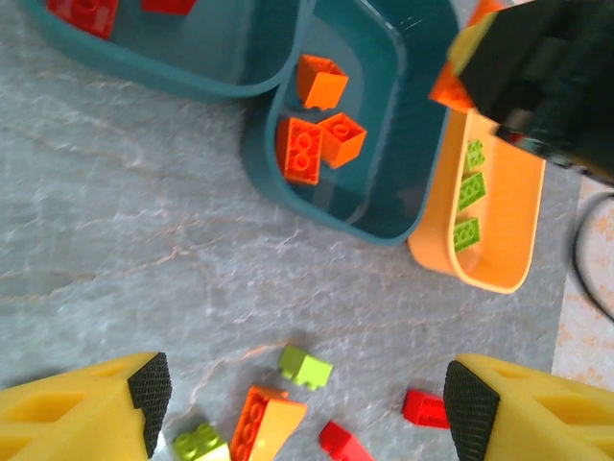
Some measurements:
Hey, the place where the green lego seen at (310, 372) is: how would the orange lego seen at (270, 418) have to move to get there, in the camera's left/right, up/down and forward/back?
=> Right by 31 millimetres, up by 28 millimetres, forward by 21 millimetres
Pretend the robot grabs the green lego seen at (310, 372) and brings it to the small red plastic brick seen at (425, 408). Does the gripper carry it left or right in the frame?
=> Right
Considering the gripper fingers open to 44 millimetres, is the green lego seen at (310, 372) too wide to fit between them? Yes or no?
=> No
